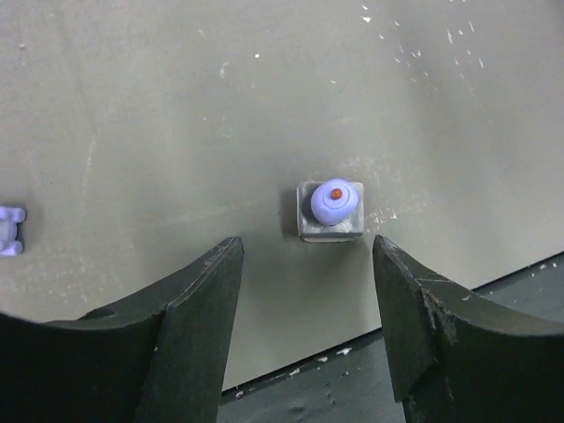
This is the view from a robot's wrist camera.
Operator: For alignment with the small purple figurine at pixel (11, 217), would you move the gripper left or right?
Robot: left
